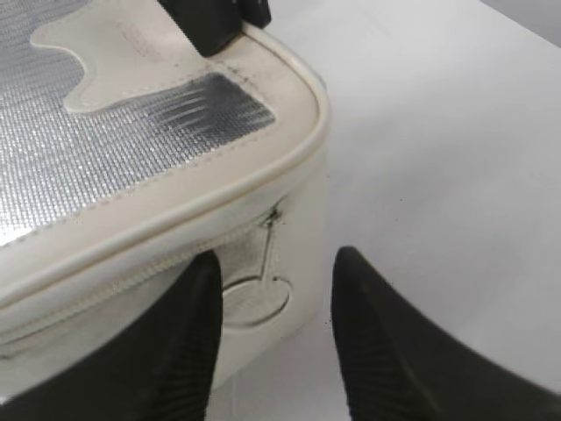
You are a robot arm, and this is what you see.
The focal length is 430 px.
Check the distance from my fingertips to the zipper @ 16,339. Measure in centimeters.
6.6
